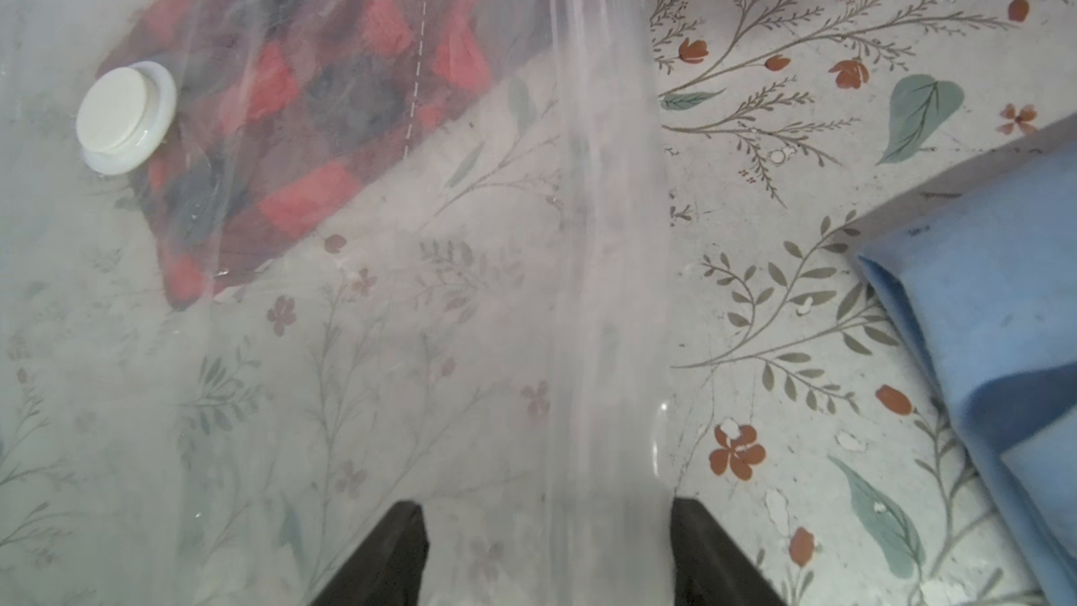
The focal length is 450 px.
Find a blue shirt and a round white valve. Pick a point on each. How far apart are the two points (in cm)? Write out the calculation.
Blue shirt: at (1069, 316), depth ≈ 12.1 cm
Round white valve: at (127, 115), depth ≈ 22.7 cm
Gap across the image ≈ 36.8 cm
Depth gap = 22.7 - 12.1 = 10.6 cm
Total distance = √(gap across the image² + depth gap²) = √(36.8² + 10.6²) = 38.3 cm
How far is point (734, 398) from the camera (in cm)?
14.2
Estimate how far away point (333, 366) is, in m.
0.191
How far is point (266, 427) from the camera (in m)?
0.194
